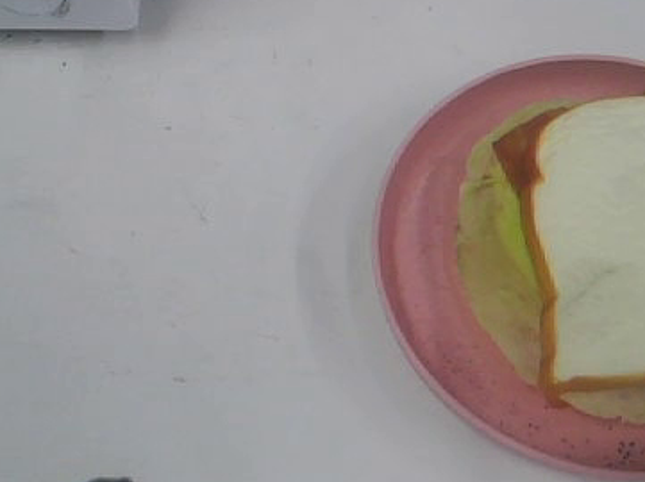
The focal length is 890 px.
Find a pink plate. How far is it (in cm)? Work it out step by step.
Position in the image: (449, 349)
Endpoints: (611, 58), (611, 473)
Apparent size = 473 - 58 = 415 px
Physical size: about 20.0 cm
Depth = focal length * physical size / apparent size = 890 * 20.0 / 415 = 42.9 cm
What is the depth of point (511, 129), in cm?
41.8
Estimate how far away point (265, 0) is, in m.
0.473
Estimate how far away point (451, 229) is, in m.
0.419
